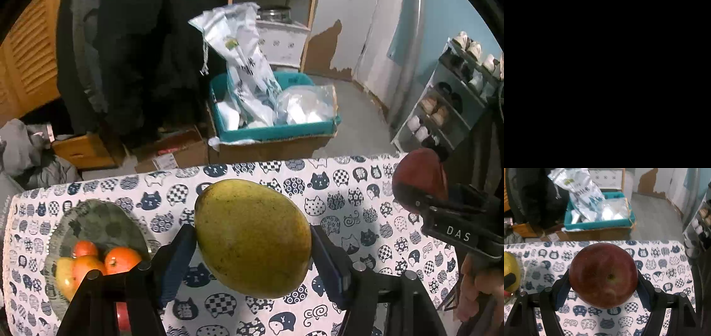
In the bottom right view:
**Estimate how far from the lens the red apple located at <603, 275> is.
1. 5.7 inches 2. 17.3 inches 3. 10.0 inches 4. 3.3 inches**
4.

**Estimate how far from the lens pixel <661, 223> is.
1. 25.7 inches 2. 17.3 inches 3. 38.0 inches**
3.

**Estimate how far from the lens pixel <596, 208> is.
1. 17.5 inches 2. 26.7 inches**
1.

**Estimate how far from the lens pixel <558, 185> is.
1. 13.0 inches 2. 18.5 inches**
1.

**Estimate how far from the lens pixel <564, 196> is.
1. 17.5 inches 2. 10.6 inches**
1.

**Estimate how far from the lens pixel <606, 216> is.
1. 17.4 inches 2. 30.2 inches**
1.

